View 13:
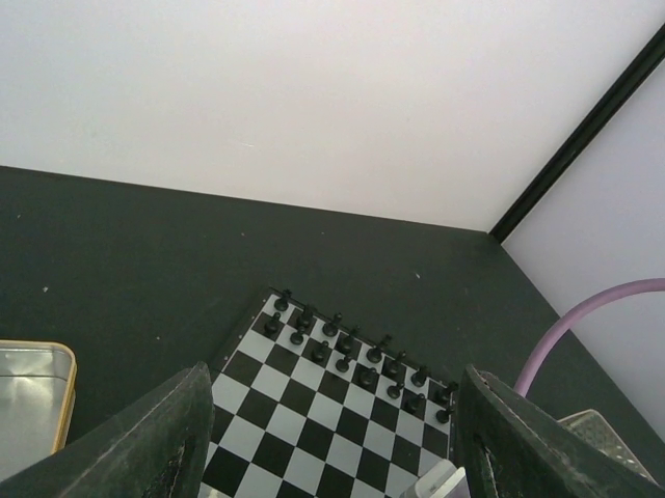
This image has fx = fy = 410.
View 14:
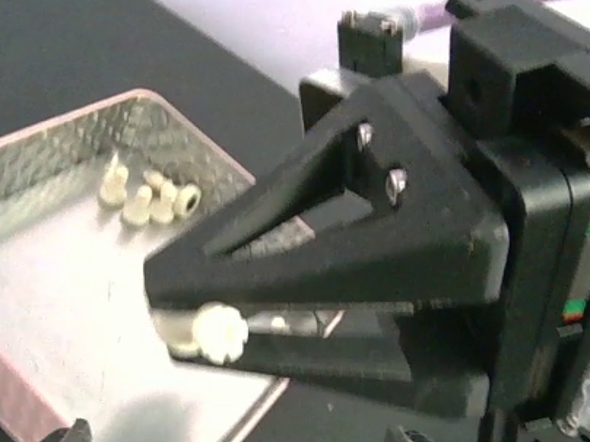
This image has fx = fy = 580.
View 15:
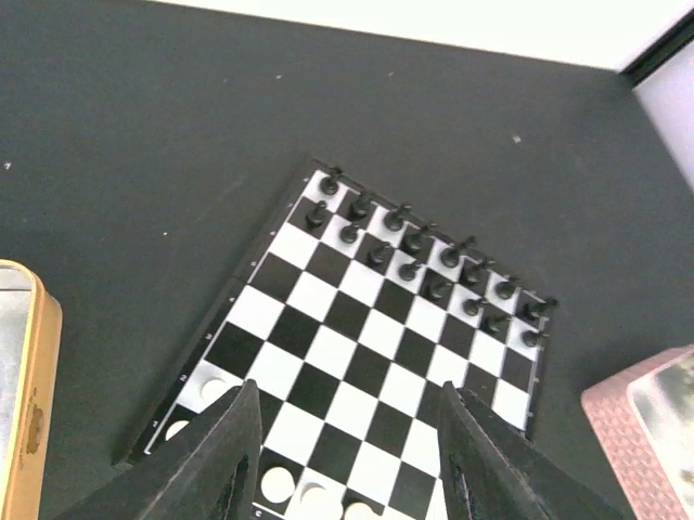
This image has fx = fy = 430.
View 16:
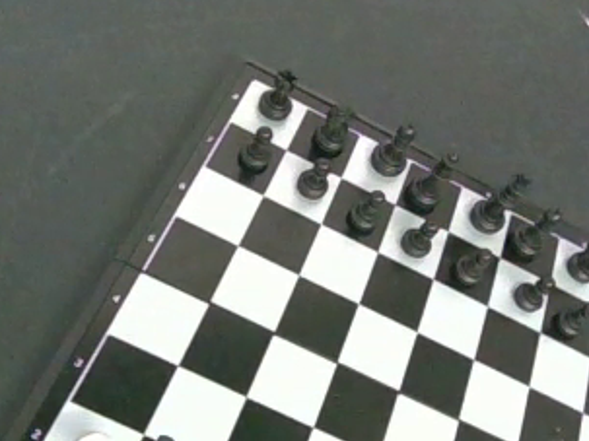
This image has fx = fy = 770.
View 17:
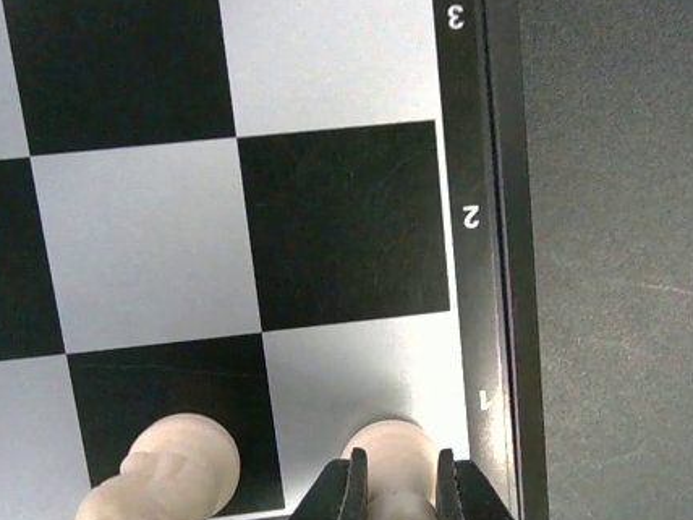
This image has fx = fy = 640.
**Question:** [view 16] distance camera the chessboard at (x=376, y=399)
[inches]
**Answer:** 13.3 inches.

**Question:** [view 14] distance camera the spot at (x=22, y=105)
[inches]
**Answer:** 13.5 inches.

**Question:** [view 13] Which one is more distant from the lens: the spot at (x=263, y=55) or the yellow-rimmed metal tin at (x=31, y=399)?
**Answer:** The spot at (x=263, y=55).

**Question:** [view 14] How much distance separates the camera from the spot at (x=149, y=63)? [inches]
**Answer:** 17.1 inches.

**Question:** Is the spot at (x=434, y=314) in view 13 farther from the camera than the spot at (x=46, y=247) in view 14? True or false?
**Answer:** True.

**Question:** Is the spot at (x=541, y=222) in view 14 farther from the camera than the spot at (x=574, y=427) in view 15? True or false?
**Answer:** False.

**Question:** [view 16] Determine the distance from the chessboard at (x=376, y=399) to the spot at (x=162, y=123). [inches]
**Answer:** 6.9 inches.

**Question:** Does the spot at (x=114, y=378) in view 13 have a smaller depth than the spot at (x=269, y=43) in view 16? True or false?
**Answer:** True.

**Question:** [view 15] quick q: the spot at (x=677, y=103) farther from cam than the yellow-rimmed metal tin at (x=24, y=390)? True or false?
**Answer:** True.

